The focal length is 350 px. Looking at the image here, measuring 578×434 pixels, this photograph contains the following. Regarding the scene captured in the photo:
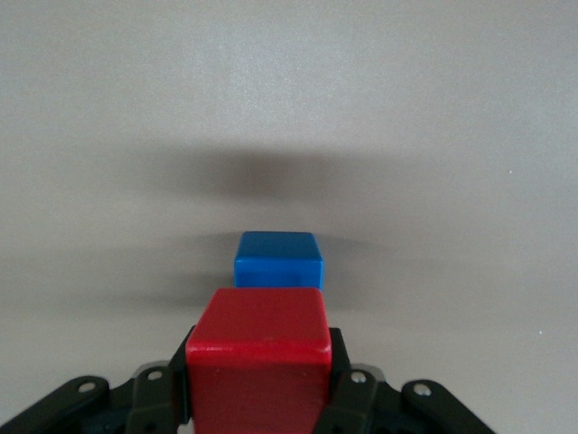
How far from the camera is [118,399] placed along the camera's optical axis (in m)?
0.111

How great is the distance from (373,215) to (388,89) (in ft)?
0.264

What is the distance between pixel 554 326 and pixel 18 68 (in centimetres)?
40.6

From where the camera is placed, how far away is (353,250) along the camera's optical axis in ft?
0.795

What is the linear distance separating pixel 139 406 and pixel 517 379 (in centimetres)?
29.7

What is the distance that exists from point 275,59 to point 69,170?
14.6cm

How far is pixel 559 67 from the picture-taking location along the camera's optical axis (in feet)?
0.712

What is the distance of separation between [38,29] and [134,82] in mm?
58

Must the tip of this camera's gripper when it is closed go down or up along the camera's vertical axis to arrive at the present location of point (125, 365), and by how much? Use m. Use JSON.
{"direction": "down", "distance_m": 0.050}

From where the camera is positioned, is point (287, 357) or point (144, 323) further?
point (144, 323)

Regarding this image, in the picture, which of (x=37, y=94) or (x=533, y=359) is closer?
(x=37, y=94)

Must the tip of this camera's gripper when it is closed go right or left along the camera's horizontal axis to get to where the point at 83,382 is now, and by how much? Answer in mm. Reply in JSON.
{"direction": "left", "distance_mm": 54}

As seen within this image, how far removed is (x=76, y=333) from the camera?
249mm

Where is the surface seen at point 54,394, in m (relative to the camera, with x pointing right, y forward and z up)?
(-0.072, 0.106, -0.054)

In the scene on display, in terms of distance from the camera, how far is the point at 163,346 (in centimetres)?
25.5

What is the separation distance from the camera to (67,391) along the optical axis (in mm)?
105

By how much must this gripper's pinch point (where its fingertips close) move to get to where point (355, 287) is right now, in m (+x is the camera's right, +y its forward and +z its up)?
(0.057, 0.086, 0.011)

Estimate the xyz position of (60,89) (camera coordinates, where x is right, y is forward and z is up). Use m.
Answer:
(-0.138, 0.206, 0.077)

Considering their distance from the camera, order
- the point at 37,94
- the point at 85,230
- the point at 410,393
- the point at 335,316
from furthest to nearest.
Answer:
the point at 335,316 > the point at 85,230 > the point at 37,94 > the point at 410,393

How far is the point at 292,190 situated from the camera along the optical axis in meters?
0.229

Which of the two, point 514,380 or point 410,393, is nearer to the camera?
point 410,393

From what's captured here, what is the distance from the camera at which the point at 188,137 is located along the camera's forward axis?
217mm

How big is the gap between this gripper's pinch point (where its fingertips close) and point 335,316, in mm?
102

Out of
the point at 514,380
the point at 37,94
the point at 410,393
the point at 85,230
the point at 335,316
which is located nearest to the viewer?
the point at 410,393

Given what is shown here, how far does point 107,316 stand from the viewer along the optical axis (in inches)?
9.71

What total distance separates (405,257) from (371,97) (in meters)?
0.111

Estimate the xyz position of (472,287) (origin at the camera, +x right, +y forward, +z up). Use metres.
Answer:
(0.133, 0.255, -0.050)
